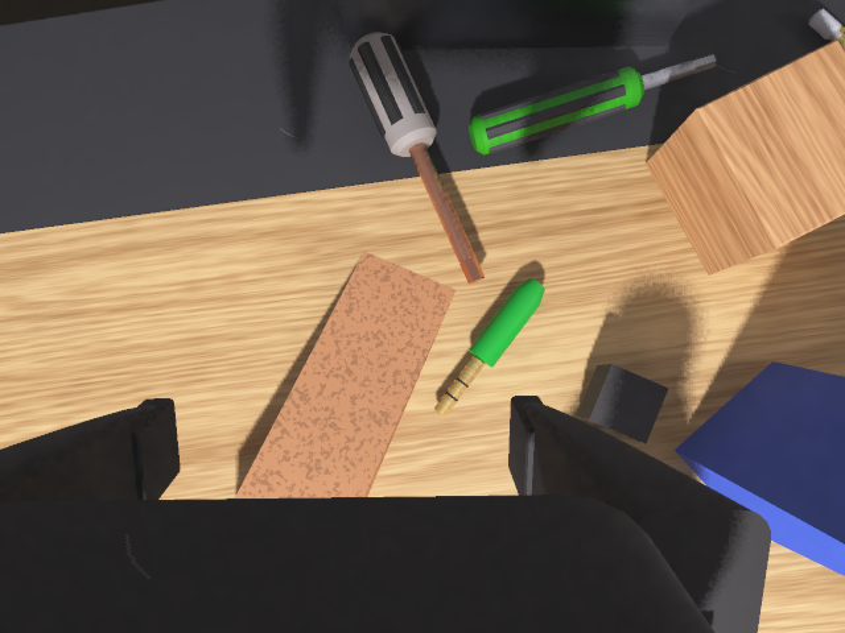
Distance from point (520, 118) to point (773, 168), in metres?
0.100

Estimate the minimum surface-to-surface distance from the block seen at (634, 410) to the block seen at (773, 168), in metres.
0.057

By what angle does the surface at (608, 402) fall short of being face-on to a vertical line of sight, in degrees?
0

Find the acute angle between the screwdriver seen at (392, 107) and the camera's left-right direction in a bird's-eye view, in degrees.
66

